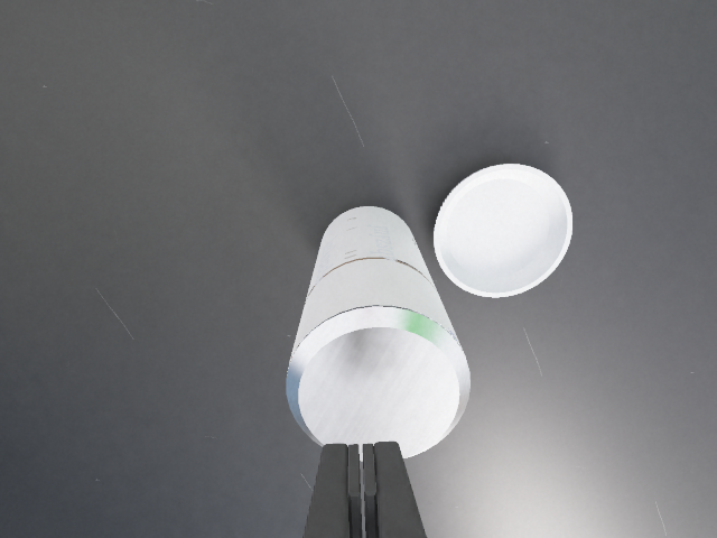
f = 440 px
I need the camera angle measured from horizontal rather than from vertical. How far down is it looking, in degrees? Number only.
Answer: 70
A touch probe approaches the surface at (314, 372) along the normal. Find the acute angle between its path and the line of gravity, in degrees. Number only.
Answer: 0
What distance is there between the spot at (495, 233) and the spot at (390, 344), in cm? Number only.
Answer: 14.8
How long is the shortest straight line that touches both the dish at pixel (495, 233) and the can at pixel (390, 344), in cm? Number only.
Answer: 0.9
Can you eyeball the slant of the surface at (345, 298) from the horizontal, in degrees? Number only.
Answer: 90
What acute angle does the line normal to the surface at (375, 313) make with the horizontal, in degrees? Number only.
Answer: 44
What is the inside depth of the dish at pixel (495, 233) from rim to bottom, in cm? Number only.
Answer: 0.9
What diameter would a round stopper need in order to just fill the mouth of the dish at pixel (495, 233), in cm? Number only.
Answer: 6.8
